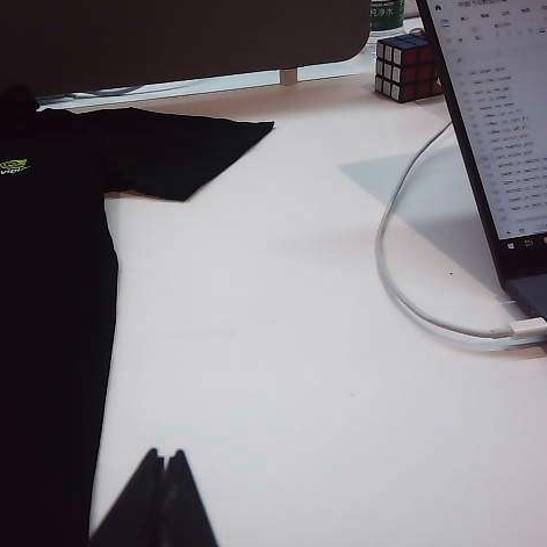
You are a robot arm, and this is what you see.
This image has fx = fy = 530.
The arm's lateral step to align the jaws with the open laptop at pixel <525, 119> is 17.7 centimetres to the right.
The remaining forward travel before the fingers are even with the open laptop at pixel <525, 119> is 23.9 centimetres.
